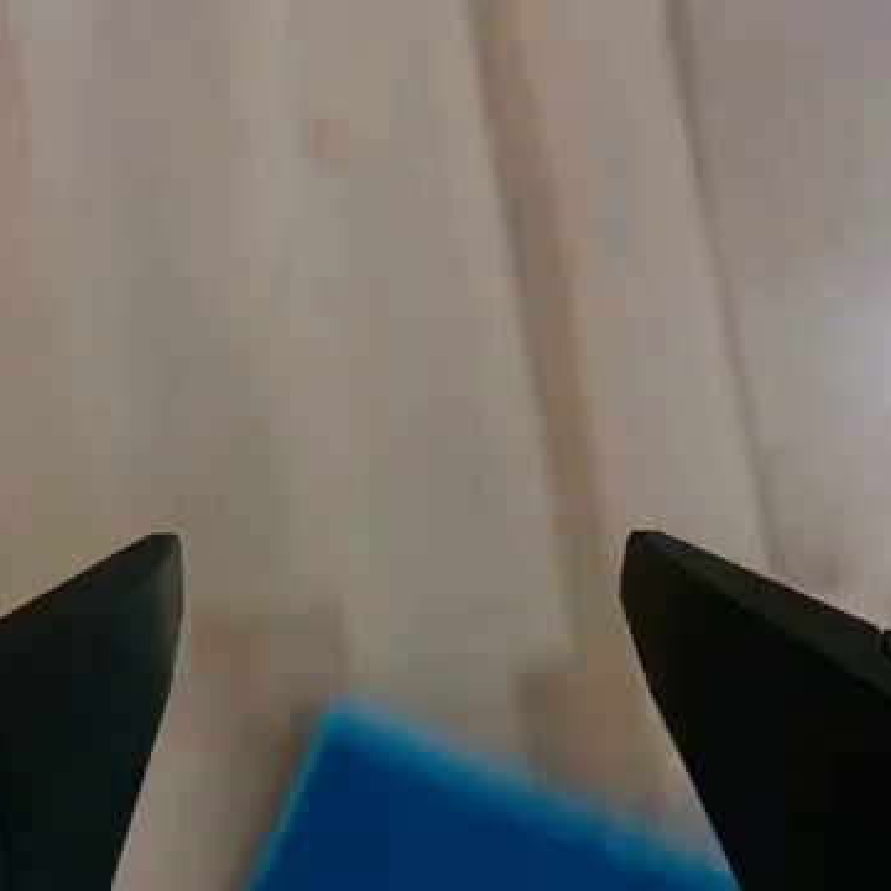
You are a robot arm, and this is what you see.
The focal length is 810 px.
Operator: The sponge at 486,805: does the gripper go up or down in its camera picture to point straight at it?
Robot: down
Operator: By how much should the gripper move forward to bring its tips level with the sponge at 486,805, in meters? Just the number.
Robot: 0.026
Operator: In order to align with the sponge at 486,805, should the arm translate left or right?
Robot: right
